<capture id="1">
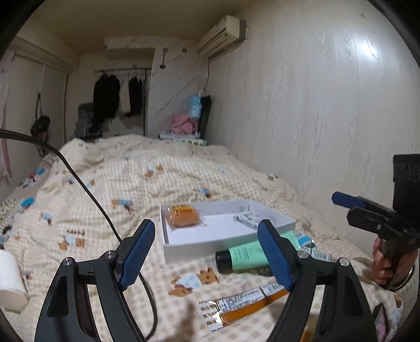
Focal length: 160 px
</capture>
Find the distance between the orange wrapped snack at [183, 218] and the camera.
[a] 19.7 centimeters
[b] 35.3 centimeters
b
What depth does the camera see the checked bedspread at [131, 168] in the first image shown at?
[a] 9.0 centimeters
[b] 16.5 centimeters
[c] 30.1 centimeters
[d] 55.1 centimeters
d
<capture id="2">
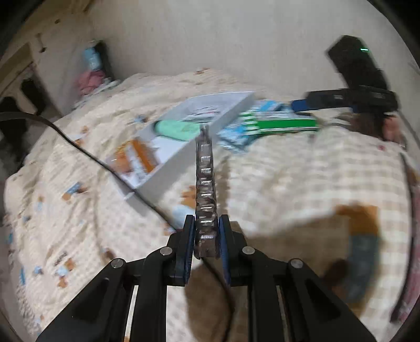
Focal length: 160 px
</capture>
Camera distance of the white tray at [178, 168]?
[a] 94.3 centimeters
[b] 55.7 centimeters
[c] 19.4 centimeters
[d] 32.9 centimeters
c
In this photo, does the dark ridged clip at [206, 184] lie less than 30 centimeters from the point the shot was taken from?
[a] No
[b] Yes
b
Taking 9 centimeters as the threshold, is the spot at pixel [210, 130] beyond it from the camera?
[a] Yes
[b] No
a
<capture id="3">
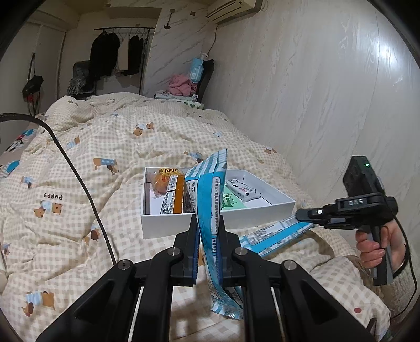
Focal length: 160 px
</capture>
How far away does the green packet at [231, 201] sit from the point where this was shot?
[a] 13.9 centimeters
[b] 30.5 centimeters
b
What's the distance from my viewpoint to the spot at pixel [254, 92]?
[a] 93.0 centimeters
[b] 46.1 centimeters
a
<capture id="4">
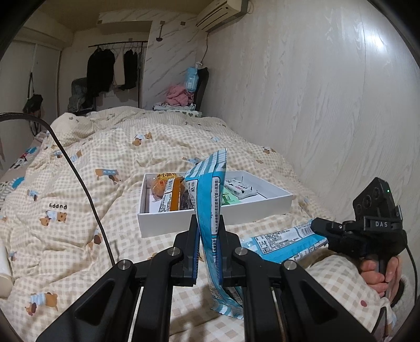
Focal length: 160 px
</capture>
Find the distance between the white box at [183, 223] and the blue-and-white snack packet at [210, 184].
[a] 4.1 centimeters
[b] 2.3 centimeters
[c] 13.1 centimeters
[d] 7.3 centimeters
c
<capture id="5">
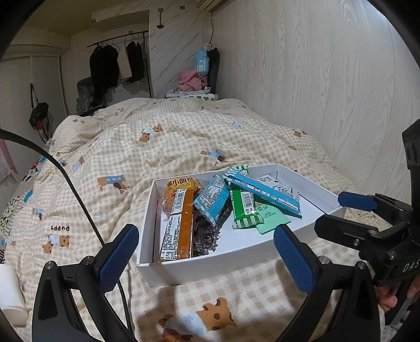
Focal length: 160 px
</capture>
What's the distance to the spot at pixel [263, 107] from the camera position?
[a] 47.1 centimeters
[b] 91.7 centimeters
b
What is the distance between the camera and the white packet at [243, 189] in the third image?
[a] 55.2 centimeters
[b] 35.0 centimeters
b
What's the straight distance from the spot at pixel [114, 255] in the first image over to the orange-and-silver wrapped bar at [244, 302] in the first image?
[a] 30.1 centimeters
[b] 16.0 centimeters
b
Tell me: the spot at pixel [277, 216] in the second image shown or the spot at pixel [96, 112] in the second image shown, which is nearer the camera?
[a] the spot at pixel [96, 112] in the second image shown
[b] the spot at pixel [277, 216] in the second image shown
b
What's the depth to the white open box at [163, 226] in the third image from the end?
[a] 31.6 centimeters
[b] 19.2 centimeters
b
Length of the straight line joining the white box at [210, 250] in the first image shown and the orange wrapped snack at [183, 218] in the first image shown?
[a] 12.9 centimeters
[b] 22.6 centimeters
a
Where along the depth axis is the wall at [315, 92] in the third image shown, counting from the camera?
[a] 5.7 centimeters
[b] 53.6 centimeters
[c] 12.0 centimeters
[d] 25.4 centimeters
b
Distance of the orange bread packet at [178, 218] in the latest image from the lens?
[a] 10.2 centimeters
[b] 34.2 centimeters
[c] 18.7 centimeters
c
